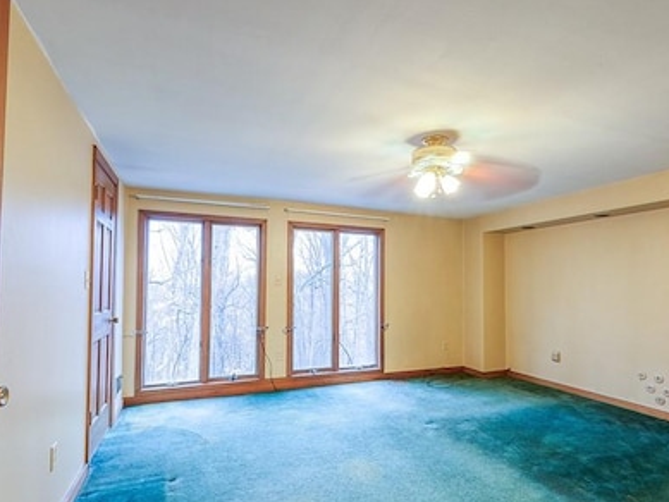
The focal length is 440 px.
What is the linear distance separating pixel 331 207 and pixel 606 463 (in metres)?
3.83

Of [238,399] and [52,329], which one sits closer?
[52,329]

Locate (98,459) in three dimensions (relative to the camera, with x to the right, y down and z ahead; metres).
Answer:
(-1.66, 1.49, 3.14)

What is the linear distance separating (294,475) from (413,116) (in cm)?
241

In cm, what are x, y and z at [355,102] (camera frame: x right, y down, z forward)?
(12, -81, 245)

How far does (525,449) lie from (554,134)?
2.33 meters

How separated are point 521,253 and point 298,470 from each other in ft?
14.0

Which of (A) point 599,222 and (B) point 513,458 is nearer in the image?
(B) point 513,458

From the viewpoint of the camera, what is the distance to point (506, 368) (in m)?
6.03

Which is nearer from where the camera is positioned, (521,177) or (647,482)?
(647,482)

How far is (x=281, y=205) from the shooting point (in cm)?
533

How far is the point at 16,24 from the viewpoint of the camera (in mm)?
1747

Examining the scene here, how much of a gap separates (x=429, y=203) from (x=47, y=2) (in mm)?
4271

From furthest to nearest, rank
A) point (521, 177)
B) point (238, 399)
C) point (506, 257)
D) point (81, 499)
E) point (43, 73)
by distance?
point (506, 257)
point (238, 399)
point (521, 177)
point (81, 499)
point (43, 73)

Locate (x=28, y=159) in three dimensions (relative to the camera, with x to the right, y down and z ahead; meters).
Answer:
(-1.27, -0.38, 1.90)

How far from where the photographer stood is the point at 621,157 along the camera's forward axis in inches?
131

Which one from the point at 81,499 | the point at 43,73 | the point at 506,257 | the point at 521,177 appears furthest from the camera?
the point at 506,257

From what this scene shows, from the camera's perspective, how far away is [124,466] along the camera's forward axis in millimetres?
3033

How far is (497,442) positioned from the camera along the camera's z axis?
343cm

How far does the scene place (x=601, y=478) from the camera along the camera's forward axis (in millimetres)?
2742

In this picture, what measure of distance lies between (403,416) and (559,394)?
2114mm

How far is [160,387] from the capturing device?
473 cm

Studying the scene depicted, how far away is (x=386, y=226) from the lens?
5.89 meters
